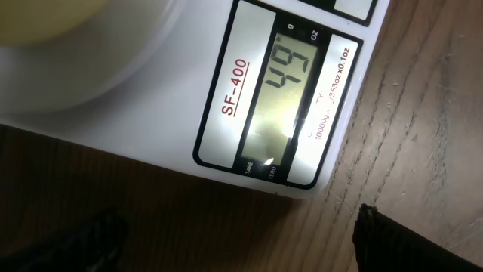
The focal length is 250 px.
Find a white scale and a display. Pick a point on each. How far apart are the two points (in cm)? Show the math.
White scale: pixel (229, 112), depth ≈ 9.9 cm
Display: pixel (292, 56), depth ≈ 10.0 cm
Offset across the image ≈ 3.5 cm
Depth offset = 10.0 - 9.9 = 0.1 cm
Straight-line distance = √(offset across the image² + depth offset²) = √(3.5² + 0.1²) = 3.5 cm
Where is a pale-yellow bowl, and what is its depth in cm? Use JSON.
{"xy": [35, 20], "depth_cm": 7.4}
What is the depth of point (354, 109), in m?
0.122
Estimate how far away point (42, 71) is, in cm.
8.2
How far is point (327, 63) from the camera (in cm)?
10.2
